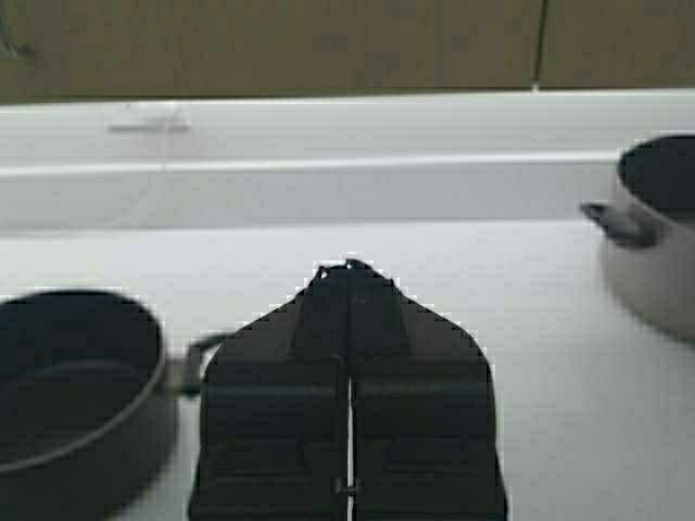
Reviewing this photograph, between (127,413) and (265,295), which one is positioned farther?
(265,295)

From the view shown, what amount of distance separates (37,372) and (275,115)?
0.398m

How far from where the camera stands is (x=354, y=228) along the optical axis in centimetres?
91.3

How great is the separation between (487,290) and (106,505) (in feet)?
1.480

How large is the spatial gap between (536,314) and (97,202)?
22.35 inches

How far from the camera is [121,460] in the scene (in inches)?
20.51

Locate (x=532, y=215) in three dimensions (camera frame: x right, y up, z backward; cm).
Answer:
(19.9, 3.7, -90.7)

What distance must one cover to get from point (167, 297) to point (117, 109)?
25.9 cm

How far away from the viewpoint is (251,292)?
0.789 metres

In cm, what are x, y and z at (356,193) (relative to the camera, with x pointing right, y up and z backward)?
(-2.8, 6.4, -89.7)

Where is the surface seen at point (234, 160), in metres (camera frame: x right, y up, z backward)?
(-0.183, 0.106, -0.885)

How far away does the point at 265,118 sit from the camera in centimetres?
86.5

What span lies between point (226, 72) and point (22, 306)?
31.0 centimetres

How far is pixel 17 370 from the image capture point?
0.655 metres

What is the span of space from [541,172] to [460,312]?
0.754 feet

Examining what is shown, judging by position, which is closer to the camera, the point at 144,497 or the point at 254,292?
the point at 144,497

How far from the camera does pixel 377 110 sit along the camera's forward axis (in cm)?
85.7

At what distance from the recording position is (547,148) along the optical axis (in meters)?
0.880

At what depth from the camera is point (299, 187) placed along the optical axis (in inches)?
35.09

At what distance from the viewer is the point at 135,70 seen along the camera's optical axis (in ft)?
1.698

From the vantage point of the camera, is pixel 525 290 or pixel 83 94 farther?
pixel 525 290
